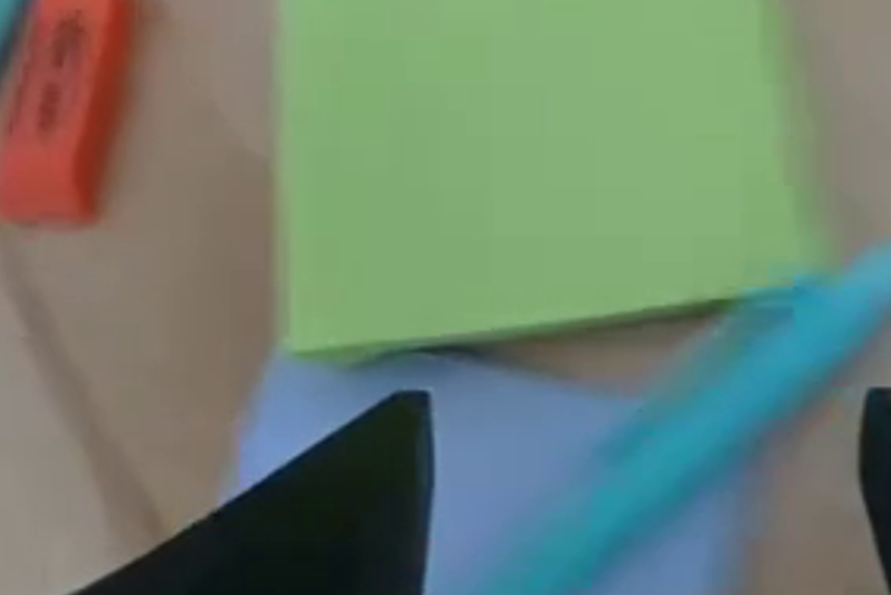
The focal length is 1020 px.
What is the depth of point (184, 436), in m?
0.168
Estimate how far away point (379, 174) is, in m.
0.152
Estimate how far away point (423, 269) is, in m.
0.146
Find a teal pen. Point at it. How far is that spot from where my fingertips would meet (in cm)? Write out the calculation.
Where the fingertips would meet: pixel (644, 427), depth ≈ 10.9 cm
Teal pen: pixel (706, 426), depth ≈ 13.6 cm
Forward = object depth - fingertip depth = 13.6 - 10.9 = 2.7 cm
Right of the fingertips ≈ 1.1 cm
Down from the fingertips ≈ 0.5 cm
Straight-line distance = sqrt(forward^2 + right^2 + down^2) = sqrt(2.7^2 + 1.1^2 + 0.5^2) = 3.0 cm
